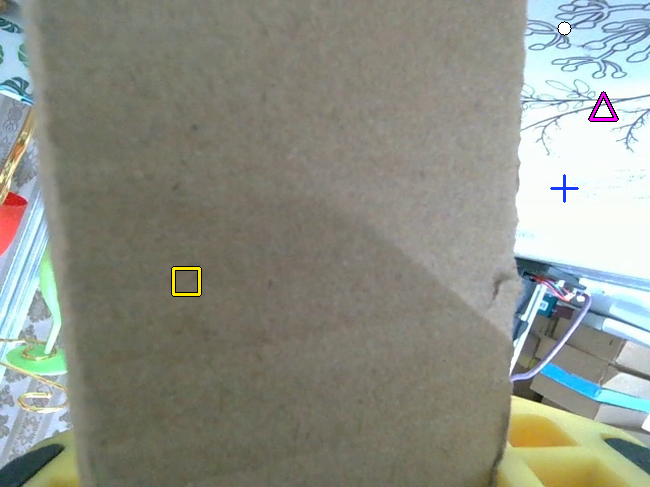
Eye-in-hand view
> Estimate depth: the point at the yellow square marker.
approximately 0.046 m
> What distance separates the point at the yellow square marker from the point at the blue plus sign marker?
approximately 0.192 m
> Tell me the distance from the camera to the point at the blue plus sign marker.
approximately 0.186 m
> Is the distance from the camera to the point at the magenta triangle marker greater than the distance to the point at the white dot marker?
yep
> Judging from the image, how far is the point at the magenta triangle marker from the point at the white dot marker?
approximately 0.034 m
